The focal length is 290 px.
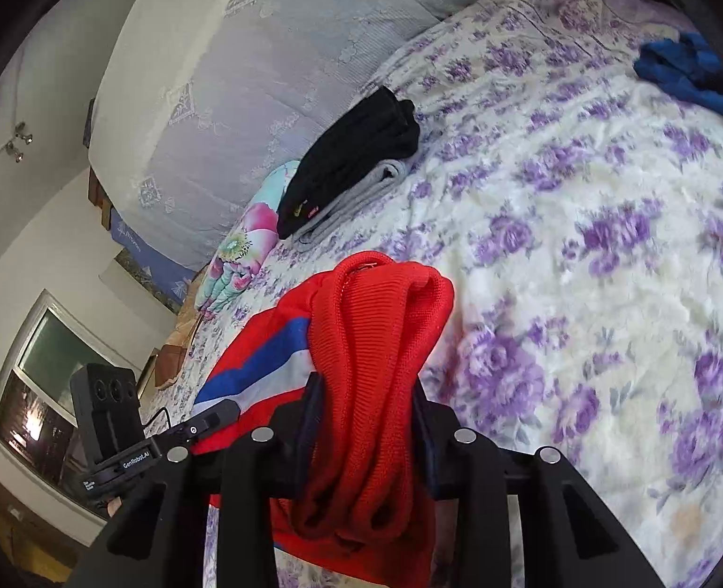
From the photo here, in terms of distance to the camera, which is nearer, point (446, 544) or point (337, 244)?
point (446, 544)

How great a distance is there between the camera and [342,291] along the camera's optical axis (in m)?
0.124

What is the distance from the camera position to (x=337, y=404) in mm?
96

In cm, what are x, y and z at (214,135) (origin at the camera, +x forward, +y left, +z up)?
(78.1, 49.6, 54.1)

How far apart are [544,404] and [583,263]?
7.1 cm

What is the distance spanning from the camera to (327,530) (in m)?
0.081

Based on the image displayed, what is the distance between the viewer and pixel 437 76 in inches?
16.96

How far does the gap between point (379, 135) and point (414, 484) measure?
38.4 centimetres

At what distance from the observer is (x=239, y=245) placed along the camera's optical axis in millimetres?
623

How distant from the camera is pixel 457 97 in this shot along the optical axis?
0.407 meters

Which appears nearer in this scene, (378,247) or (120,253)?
(378,247)

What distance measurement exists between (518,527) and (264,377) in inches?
6.03

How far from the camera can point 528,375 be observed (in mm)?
103

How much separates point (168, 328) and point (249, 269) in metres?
1.571

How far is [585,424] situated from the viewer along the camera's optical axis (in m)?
0.071

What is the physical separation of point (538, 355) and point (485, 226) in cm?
11.0

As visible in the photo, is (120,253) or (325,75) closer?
(325,75)

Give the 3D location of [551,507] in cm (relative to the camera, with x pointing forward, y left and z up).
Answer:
(4.2, -4.5, -4.9)

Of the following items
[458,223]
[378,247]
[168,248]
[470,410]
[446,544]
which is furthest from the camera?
[168,248]

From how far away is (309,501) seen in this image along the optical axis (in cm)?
8.2

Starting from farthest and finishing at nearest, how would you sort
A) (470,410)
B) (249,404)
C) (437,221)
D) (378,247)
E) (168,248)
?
(168,248), (378,247), (437,221), (249,404), (470,410)

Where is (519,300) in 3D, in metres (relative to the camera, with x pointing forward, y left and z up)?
(0.130, -0.079, -0.003)

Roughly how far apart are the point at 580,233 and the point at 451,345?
0.312ft
